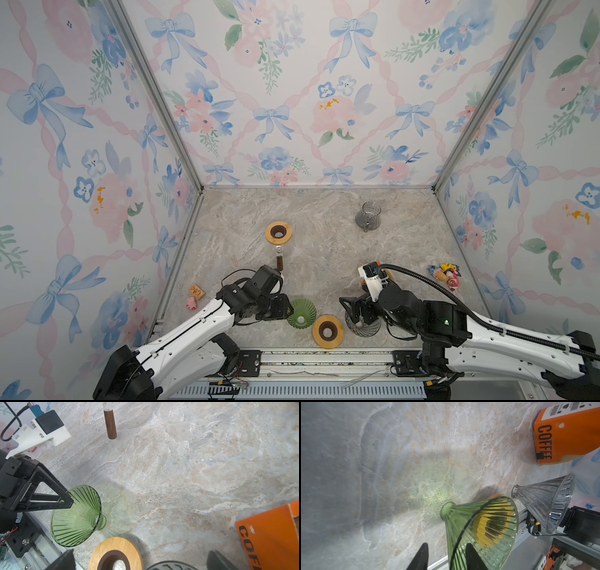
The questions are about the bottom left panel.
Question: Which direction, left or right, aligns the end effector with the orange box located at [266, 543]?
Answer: right

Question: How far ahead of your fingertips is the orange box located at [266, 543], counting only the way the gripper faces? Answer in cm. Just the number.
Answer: 4.8

